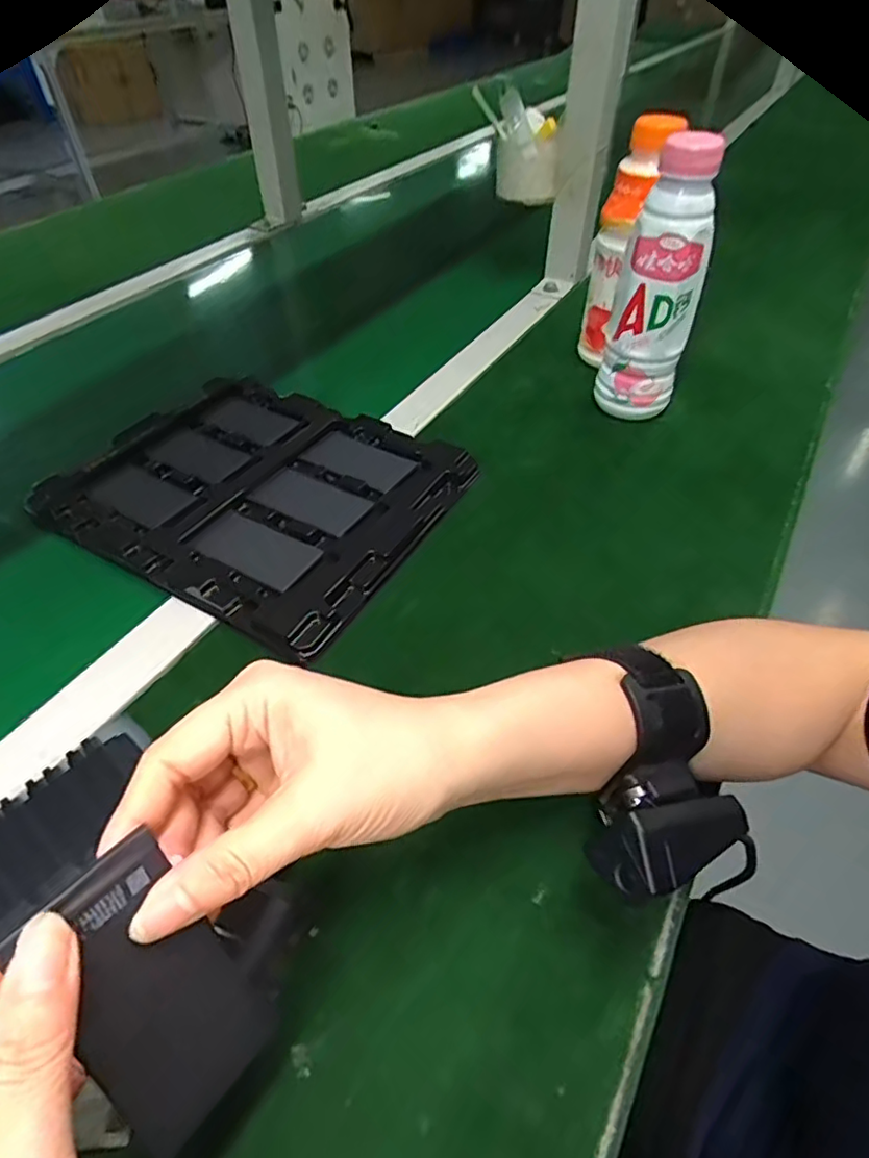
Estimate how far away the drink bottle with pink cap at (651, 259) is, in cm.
51.6
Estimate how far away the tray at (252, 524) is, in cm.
47.5
